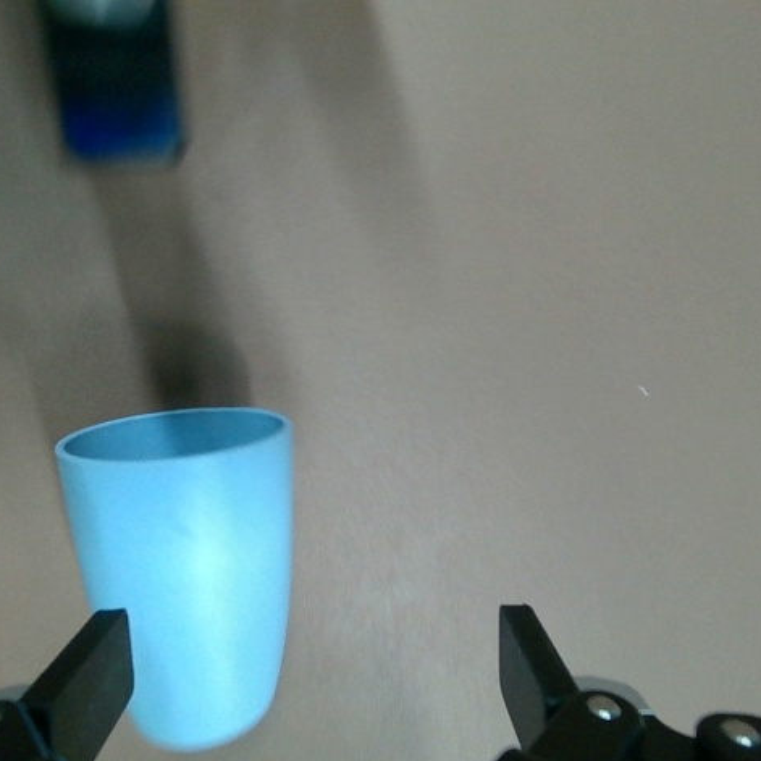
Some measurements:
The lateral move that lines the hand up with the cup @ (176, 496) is 3.9cm to the left.
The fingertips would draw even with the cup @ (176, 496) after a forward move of 1.3cm.
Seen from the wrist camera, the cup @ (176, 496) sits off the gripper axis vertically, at 2.9cm up.
